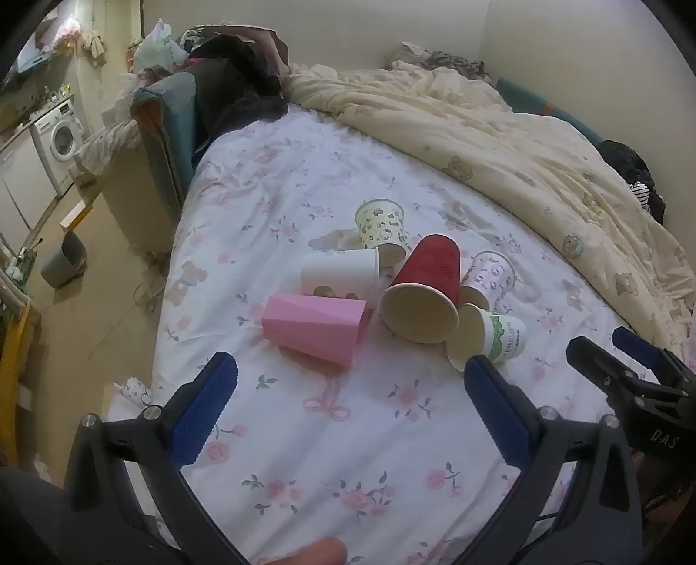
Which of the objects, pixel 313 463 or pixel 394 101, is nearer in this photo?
pixel 313 463

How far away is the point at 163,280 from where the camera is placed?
833 millimetres

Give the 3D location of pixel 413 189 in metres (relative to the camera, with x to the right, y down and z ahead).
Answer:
(0.125, -0.175, 0.492)

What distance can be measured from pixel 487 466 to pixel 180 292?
1.296 feet

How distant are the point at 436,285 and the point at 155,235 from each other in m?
0.923

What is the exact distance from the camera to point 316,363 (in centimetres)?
26.5

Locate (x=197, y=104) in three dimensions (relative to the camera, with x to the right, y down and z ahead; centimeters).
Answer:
(-32.0, -36.9, 40.8)

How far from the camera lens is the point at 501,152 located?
518 millimetres

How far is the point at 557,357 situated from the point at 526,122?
85.0 cm

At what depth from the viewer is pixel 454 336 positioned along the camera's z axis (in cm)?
28.5

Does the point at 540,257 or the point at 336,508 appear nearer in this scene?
the point at 336,508

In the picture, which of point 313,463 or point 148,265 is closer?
point 313,463

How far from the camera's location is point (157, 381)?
0.684 ft

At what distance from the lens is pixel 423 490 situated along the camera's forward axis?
7.36 inches

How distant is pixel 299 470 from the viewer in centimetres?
19.0

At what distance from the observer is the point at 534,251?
0.403m

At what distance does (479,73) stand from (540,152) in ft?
3.444
